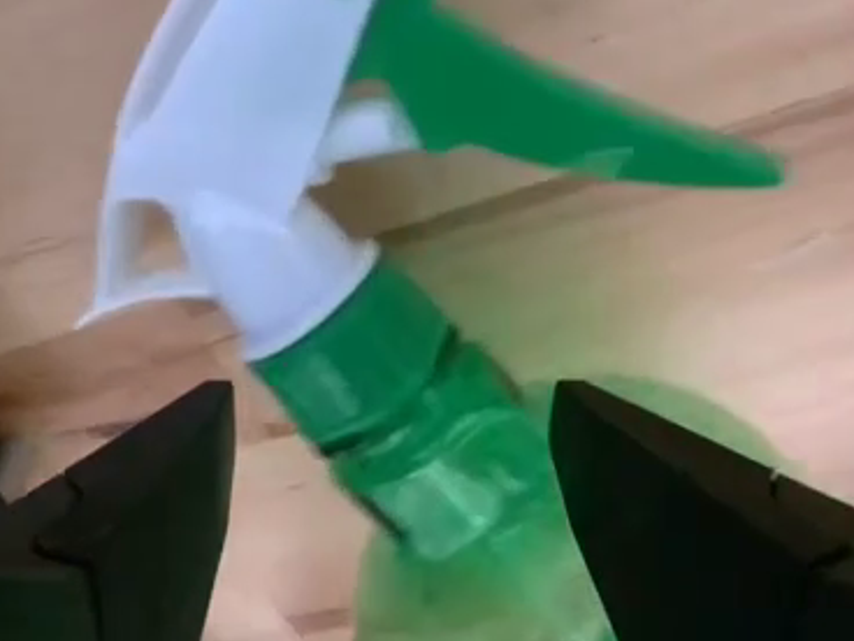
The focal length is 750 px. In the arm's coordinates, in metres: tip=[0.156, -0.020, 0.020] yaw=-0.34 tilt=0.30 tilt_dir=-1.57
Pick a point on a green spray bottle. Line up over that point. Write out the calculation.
Green spray bottle: pixel (307, 15)
Spot straight below the gripper: (400, 421)
Offset right in the picture ≈ -0.012 m
Offset up in the picture ≈ 0.054 m
Picture right, in the arm's axes = (cos(yaw), sin(yaw)) = (cos(-0.34), sin(-0.34)) = (0.943, -0.333)
Picture up, in the arm's axes = (-sin(yaw), cos(yaw)) = (0.333, 0.943)
Move = offset right × picture right + offset up × picture up = -0.012 × (0.943, -0.333) + 0.054 × (0.333, 0.943) = (0.007, 0.055) m
New position = tip + move = (0.156, -0.020) + (0.007, 0.055) = (0.163, 0.035) m
Length of the move = √(0.007² + 0.055²) = 0.055 m
Lined up already (within 0.02 m)? 0.055 ≥ 0.02, so no
